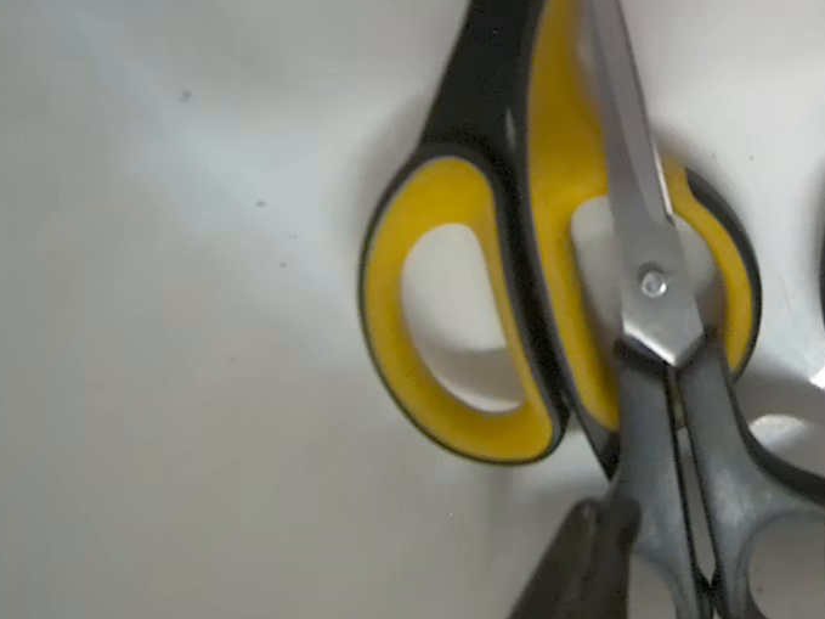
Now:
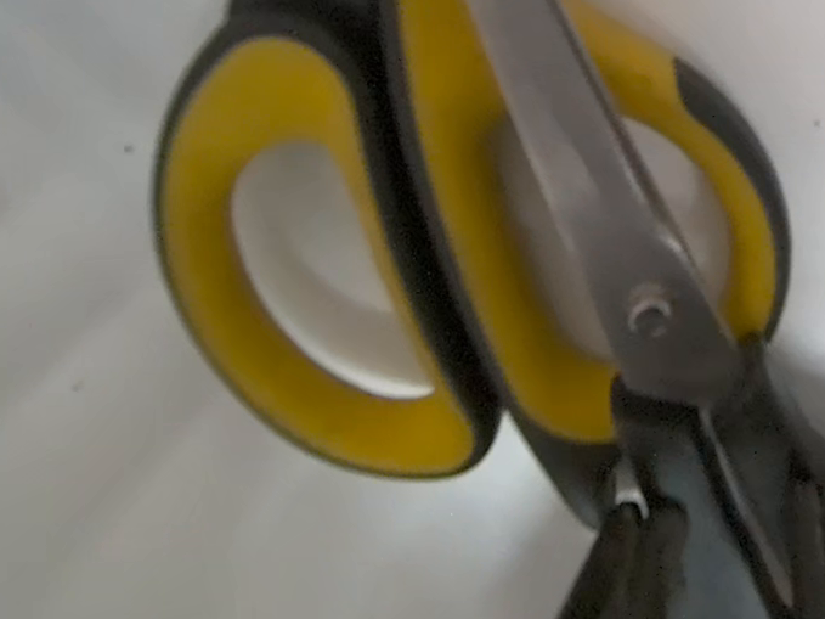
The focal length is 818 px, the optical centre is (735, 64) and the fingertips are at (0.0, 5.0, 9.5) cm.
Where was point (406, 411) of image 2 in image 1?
[503, 419]
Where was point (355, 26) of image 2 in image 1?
[492, 149]
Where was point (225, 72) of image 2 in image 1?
[414, 182]
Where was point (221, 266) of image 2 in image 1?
[394, 320]
